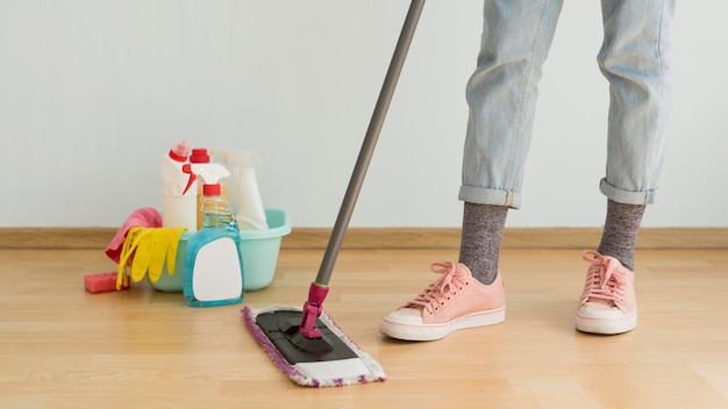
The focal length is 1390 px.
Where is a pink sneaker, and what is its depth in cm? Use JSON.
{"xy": [448, 306], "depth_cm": 252.3}
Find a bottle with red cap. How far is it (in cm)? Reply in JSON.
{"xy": [213, 246], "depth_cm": 270.8}
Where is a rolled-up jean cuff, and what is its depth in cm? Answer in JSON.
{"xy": [490, 196], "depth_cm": 253.2}
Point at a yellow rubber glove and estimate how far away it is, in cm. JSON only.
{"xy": [128, 253], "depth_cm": 277.1}
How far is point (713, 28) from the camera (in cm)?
322.6
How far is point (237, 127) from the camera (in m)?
3.244
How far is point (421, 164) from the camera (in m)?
3.273
